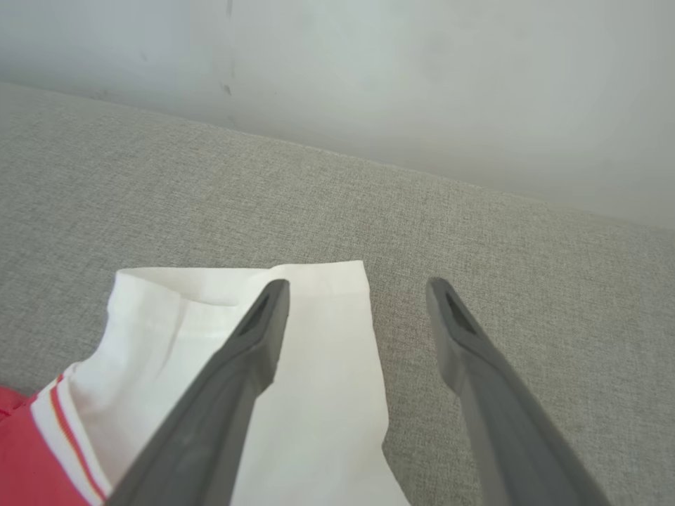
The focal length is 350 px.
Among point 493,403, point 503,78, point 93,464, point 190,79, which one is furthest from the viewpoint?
point 190,79

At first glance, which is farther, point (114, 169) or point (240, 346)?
point (114, 169)

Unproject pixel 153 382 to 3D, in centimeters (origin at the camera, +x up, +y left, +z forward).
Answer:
(-5.2, 7.4, 14.4)

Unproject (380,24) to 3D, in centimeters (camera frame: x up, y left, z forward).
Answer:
(18.0, -3.3, 26.6)

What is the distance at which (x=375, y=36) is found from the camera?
0.903 ft

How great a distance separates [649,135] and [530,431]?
0.34 meters

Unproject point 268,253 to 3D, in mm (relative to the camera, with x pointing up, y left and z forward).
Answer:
(0, 36, 187)

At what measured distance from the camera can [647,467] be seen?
139mm

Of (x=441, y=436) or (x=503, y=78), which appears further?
(x=503, y=78)

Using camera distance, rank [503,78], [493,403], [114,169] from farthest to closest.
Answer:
[503,78] → [114,169] → [493,403]

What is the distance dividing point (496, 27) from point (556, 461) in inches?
11.27

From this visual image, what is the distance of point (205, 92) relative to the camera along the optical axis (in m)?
0.39

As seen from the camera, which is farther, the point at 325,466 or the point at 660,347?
the point at 660,347

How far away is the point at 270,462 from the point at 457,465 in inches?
3.01

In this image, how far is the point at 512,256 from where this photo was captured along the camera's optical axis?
193mm

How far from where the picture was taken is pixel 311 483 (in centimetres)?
13.3

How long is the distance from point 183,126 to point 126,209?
0.08 m

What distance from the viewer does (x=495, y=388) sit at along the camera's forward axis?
6.7 centimetres

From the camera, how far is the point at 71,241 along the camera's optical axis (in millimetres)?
188

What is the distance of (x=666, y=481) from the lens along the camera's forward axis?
136 millimetres

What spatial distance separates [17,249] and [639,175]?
1.566 ft

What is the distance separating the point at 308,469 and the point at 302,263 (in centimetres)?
9.4

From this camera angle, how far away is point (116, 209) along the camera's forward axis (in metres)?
0.20
